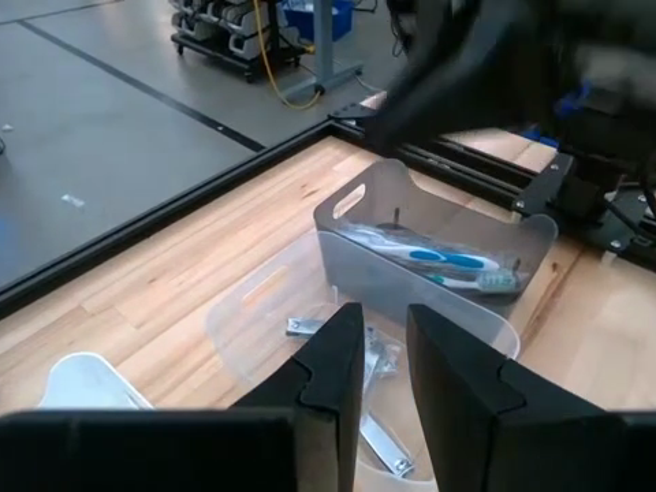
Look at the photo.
From the fingertips, how far forward (along the gripper axis) is the grey tray located at (509, 293)? Roughly is fine. Don't use digits.
=> Twenty-eight centimetres.
Should you shift left or right to be lined up with the grey tray located at (509, 293)?
=> Right.
